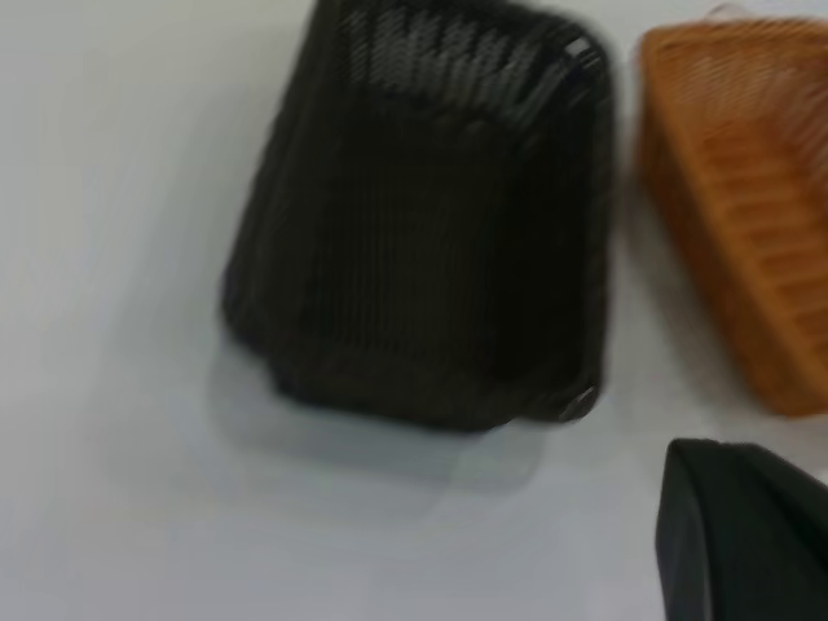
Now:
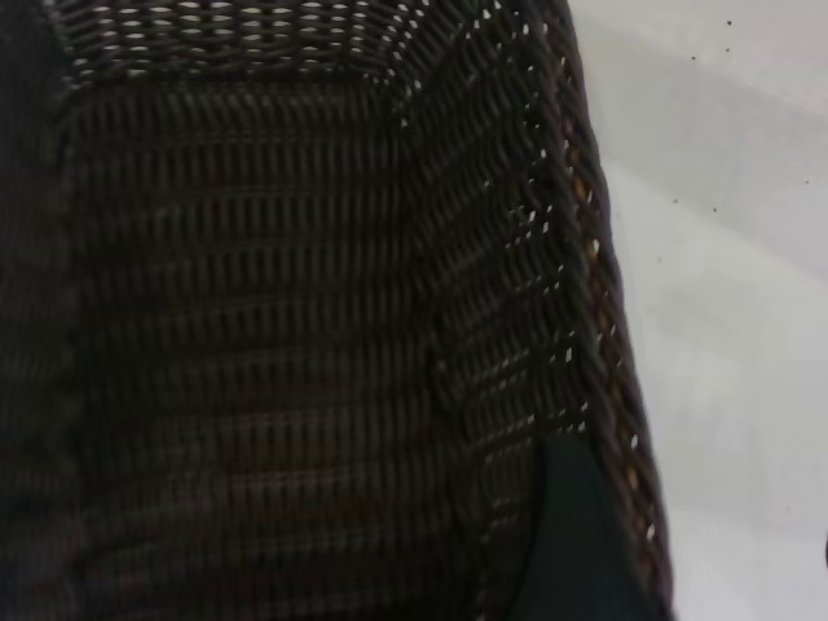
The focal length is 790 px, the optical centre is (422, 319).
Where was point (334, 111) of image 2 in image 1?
[445, 151]
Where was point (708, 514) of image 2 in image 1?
[647, 400]
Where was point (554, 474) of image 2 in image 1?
on the gripper
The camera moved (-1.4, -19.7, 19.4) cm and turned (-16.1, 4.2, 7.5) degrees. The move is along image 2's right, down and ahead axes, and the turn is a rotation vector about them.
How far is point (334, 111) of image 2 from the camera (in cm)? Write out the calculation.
Match in image 1: (445, 151)
Lens distortion: small
With the camera's turn undone = (445, 151) rotated by (16.1, -4.2, -7.5) degrees = (346, -101)
Disparity in y = -101 - 111 = -212 px
Pixels from centre = -101 - 319 = -420 px
Depth = (focal length · move down - pixels from centre · move ahead) / disparity = (790 · (-19.7) - (-420) · 19.4) / (-212) = (-15563 - (-8148)) / (-212) = -7415 / (-212) = 35.0 cm
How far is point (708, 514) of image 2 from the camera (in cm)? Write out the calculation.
Match in image 1: (647, 400)
Lens distortion: small
With the camera's turn undone = (647, 400) rotated by (16.1, -4.2, -7.5) degrees = (582, 151)
Disparity in y = 151 - 514 = -363 px
Pixels from centre = 151 - 319 = -168 px
Depth = (focal length · move down - pixels from centre · move ahead) / disparity = (790 · (-19.7) - (-168) · 19.4) / (-363) = (-15563 - (-3259.2)) / (-363) = -12303.8 / (-363) = 33.9 cm
